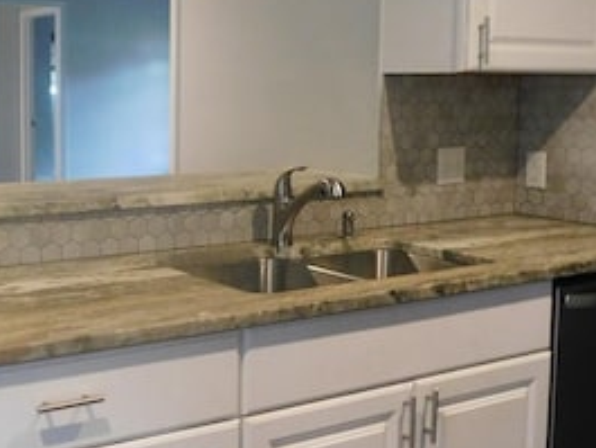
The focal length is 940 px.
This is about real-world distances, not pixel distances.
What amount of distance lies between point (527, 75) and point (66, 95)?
5.58 metres

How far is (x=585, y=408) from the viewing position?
2.46 m

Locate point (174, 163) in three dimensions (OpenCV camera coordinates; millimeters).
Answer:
(-479, -235, 3628)

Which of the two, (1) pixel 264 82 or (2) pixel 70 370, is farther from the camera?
(1) pixel 264 82

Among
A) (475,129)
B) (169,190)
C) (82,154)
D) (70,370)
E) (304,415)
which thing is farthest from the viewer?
(82,154)

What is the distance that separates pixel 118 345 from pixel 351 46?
1.49m

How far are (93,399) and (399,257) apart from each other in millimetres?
1193

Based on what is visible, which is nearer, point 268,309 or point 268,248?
point 268,309

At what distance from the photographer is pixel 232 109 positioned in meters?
3.31

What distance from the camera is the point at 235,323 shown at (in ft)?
5.80

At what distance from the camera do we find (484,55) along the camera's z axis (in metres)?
2.53

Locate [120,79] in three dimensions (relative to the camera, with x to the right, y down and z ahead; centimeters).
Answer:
(-158, -129, 825)

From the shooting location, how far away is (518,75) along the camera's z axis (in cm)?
309

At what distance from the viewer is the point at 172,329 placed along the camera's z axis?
1684 millimetres

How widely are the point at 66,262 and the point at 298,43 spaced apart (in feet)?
3.92

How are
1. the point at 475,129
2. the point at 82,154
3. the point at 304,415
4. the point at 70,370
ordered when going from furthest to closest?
1. the point at 82,154
2. the point at 475,129
3. the point at 304,415
4. the point at 70,370

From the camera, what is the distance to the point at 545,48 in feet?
8.73

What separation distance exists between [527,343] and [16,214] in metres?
1.22

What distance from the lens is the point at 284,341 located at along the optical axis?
187cm

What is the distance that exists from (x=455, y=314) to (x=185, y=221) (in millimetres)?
707

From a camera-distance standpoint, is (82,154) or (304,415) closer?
(304,415)

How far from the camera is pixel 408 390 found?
6.88 feet

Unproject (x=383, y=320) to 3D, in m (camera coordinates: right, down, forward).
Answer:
(0.17, 0.20, 2.04)
